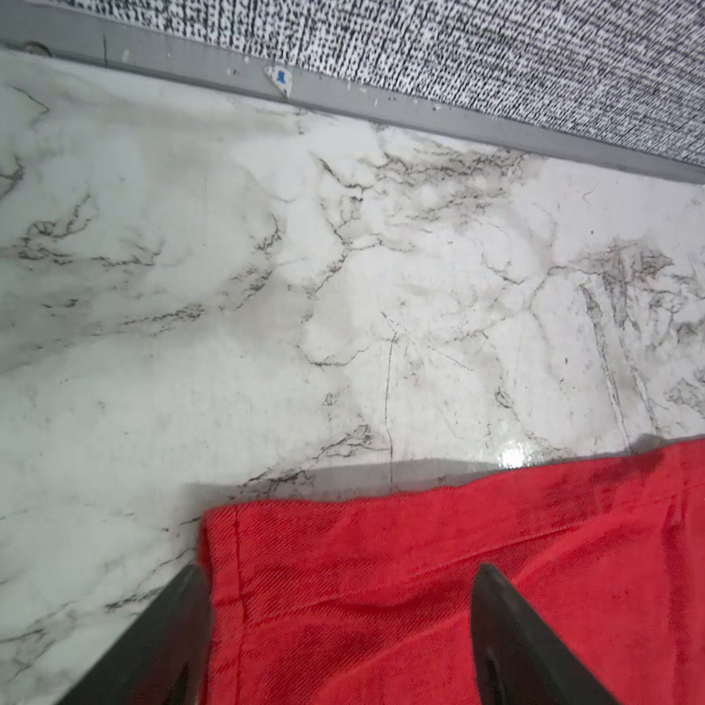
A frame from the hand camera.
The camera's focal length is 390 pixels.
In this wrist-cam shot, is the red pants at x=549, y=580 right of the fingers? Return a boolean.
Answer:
true
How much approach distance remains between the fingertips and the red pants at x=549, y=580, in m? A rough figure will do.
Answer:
0.08
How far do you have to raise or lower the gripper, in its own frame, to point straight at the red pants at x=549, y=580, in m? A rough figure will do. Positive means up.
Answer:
-0.12
